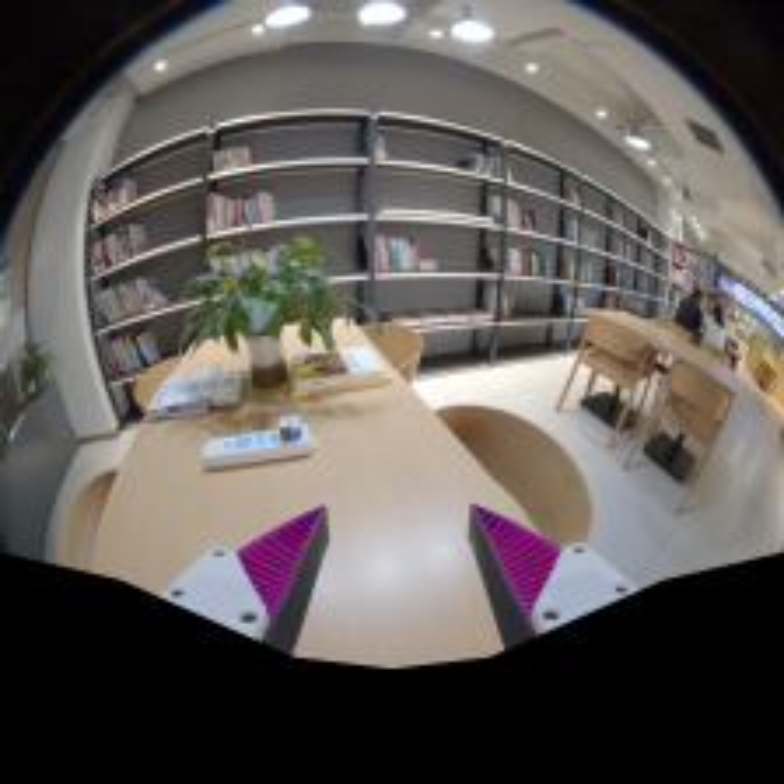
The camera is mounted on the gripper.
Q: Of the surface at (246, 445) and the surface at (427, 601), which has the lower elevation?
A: The surface at (427, 601)
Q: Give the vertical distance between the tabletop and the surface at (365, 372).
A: 39 mm
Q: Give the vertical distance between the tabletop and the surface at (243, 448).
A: 31 mm
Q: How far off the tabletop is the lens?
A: 342 mm
